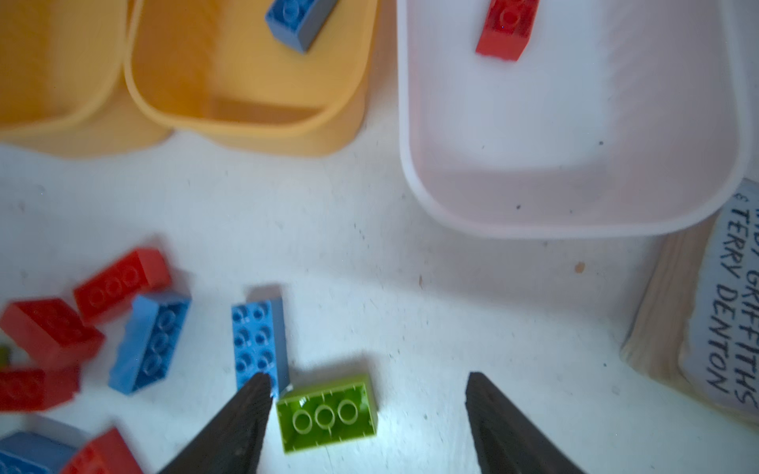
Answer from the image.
The blue lego located at 257,318 sits toward which compass direction, east or west, if this photo was taken with the camera level and looking north?
Answer: west
If a vertical crop line were drawn between the lime green brick located at 325,413 and the blue brick located at 159,310, which side, right or left, should you keep to retain the lime green brick located at 325,413?
Answer: right
